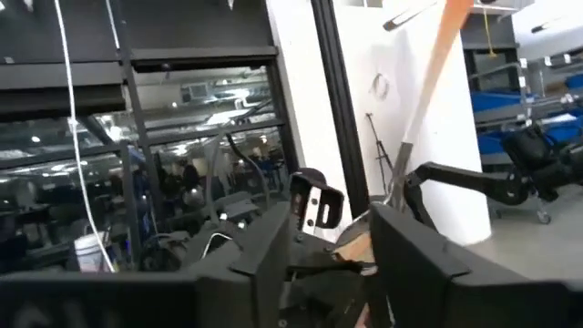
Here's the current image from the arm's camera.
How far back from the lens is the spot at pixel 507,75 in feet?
12.5 feet
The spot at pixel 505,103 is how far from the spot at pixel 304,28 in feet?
8.1 feet
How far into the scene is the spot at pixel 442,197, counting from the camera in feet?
9.9 feet
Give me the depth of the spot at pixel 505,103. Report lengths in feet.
11.1 feet
